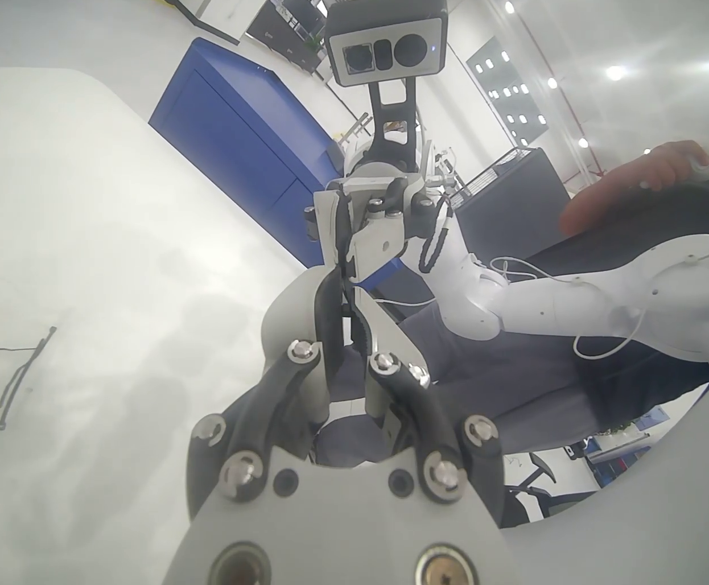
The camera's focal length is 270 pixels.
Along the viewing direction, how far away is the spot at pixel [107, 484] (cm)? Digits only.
19.1

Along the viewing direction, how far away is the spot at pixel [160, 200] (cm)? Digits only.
40.0

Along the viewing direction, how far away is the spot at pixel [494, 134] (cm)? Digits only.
560.2

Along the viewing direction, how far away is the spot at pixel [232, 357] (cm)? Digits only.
34.4

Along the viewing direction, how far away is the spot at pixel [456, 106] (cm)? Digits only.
553.9

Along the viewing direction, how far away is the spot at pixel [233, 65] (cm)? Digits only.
59.2

